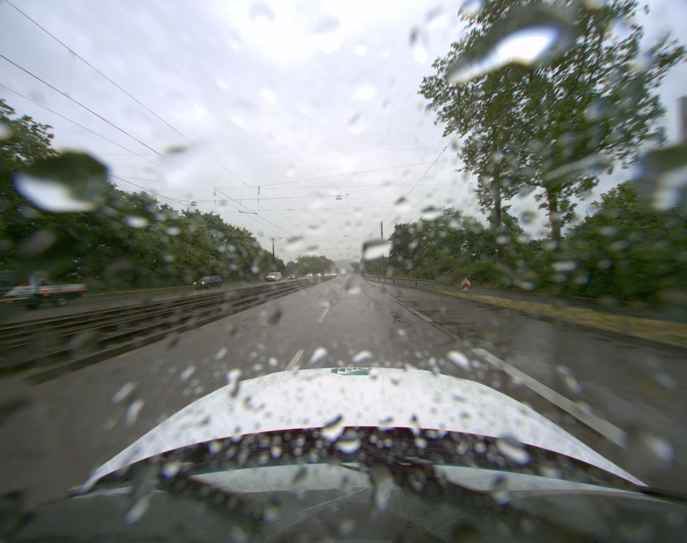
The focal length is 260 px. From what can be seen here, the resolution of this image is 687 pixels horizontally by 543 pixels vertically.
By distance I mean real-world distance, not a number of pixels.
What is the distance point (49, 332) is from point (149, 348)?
4.71 metres

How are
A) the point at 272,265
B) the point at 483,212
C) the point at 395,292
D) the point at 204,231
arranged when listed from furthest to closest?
the point at 272,265 > the point at 204,231 > the point at 395,292 > the point at 483,212

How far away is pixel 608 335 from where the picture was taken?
5.93 metres

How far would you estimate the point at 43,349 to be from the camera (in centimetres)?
566

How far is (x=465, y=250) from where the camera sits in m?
28.2

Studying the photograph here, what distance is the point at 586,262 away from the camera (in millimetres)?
12014

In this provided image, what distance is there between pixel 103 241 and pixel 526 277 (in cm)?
4262

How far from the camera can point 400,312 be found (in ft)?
32.2

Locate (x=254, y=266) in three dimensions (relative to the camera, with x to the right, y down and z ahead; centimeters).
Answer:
(-2125, -82, 5847)

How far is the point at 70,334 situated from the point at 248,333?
4959 millimetres

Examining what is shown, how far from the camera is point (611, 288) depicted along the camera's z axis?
36.0 ft

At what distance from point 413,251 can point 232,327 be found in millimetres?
44890

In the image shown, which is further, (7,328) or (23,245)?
(23,245)

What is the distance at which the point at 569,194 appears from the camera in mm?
14925

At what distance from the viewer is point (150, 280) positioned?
3168cm

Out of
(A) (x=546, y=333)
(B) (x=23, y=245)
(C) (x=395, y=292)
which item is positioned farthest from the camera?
(B) (x=23, y=245)

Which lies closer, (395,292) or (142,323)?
(142,323)

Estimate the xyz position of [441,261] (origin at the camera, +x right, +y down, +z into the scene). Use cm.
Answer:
(1025, -95, 2822)

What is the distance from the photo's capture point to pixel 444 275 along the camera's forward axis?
84.8ft

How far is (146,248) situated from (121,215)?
3.90 metres

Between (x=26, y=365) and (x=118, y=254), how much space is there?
29.4 metres

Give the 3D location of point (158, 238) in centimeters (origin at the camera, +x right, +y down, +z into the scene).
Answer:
(-2464, -408, 3340)
